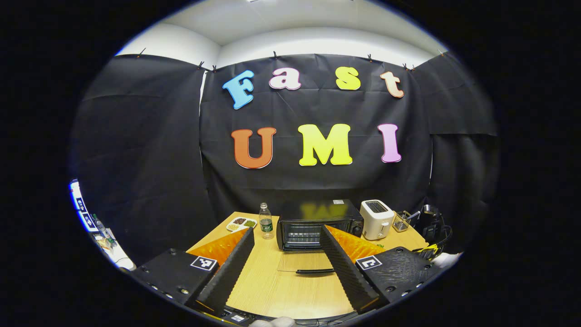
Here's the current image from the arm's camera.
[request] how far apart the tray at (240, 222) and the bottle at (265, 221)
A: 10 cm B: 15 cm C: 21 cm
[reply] C
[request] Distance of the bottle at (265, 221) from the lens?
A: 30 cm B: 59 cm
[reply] B
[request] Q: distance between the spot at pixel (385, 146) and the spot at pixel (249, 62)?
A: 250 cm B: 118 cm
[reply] B
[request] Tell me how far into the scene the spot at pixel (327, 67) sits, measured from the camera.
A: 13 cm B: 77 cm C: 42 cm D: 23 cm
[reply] B
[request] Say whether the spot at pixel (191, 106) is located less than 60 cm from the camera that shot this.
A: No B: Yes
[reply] A
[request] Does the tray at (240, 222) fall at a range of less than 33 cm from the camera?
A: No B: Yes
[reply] A
